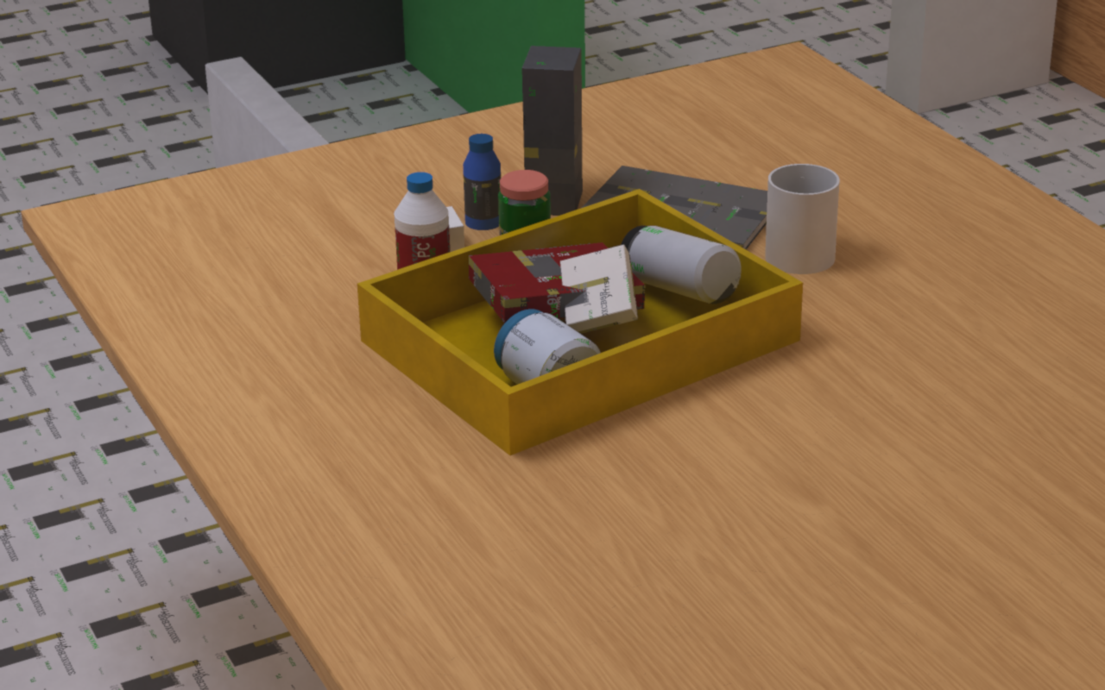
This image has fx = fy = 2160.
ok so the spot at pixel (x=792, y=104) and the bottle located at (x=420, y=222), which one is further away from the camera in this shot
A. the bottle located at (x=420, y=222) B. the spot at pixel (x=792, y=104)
B.
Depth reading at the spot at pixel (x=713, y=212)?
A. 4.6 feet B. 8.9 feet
B.
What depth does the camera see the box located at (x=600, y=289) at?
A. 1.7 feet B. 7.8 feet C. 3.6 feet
B.
